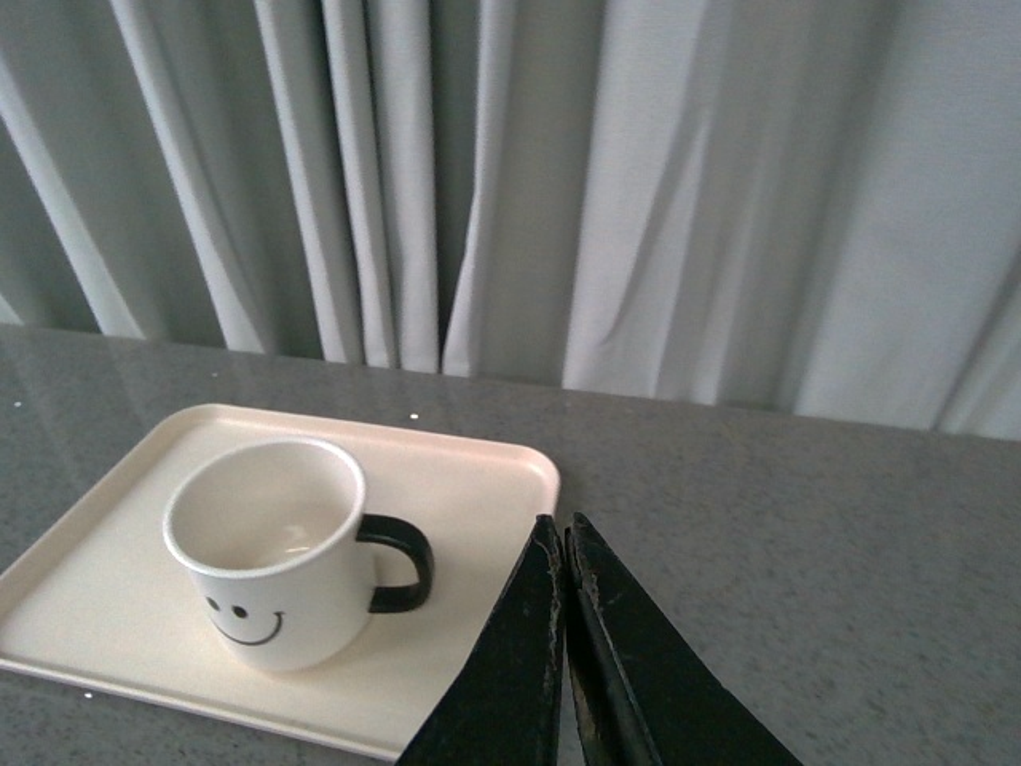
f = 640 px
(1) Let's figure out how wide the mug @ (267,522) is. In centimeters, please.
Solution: I'd say 8.4 cm.
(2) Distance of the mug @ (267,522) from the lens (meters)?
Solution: The mug @ (267,522) sits about 0.361 m away.
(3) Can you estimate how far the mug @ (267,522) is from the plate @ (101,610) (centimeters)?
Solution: Somewhere around 10.7 cm.
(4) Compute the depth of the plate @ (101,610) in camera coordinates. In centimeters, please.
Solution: That's 35.8 cm.
